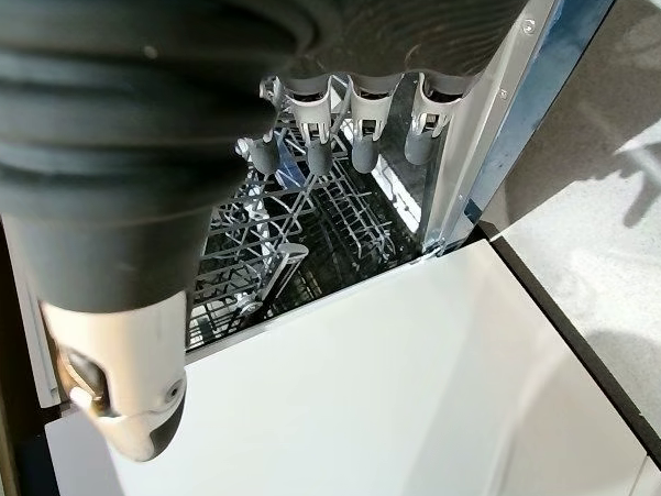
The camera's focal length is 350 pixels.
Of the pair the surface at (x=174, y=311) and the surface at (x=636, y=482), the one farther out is the surface at (x=636, y=482).
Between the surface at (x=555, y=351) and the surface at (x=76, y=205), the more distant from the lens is the surface at (x=555, y=351).
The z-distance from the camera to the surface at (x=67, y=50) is 4 cm.
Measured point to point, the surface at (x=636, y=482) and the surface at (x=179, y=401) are 75 cm apart.
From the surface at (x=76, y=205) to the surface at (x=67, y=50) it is 2 cm.
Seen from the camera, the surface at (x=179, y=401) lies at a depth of 9 cm.
